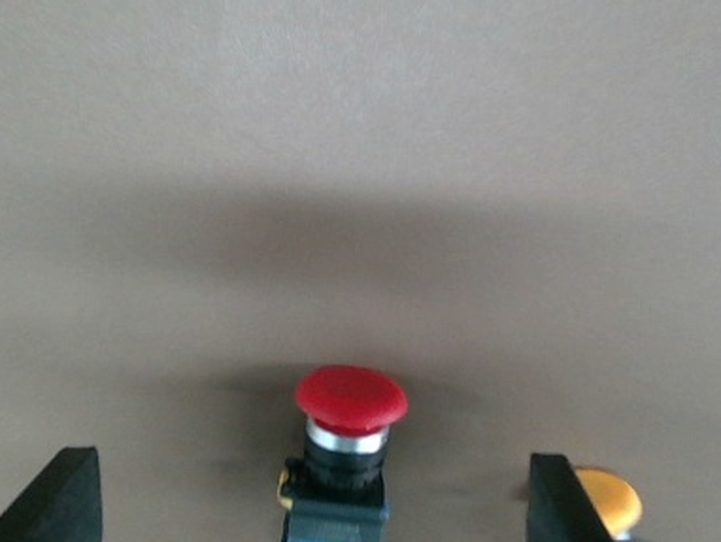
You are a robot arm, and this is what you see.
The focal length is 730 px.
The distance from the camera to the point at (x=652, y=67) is 25 cm.
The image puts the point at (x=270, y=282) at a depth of 27 cm.
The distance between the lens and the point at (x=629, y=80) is 25 cm.
